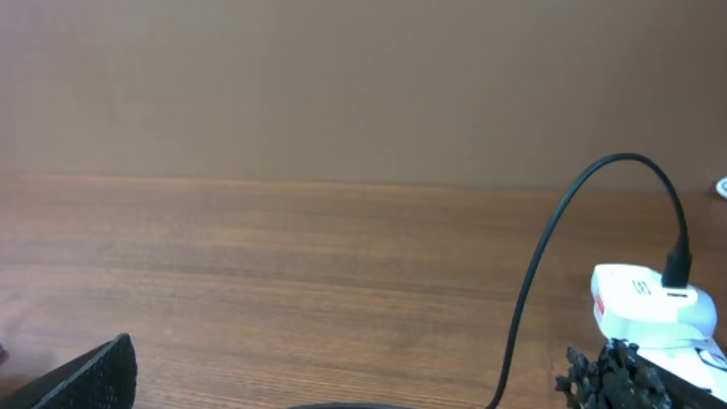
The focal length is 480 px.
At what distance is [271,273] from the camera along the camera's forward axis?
1.500ft

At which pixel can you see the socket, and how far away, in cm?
[656, 303], 30.3 cm

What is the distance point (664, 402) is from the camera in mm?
74

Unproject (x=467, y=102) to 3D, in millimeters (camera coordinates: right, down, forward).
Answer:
(125, -122, 566)

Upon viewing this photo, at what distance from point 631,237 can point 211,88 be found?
526mm

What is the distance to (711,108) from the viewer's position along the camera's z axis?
52.0cm

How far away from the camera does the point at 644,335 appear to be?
0.303 m

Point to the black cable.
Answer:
[524, 295]

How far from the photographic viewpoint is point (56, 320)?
0.406 m

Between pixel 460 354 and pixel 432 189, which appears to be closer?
pixel 460 354

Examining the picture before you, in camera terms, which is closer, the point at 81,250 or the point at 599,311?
the point at 599,311

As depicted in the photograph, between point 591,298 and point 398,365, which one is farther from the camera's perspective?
point 591,298

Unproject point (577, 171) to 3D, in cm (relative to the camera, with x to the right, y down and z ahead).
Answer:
(26.4, -4.1, 58.2)

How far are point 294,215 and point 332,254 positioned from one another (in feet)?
0.336

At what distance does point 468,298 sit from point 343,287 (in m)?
0.111

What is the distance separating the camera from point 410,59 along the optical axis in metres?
0.555

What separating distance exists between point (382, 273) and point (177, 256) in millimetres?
215

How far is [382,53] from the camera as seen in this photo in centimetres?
55.7

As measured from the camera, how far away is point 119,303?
425mm
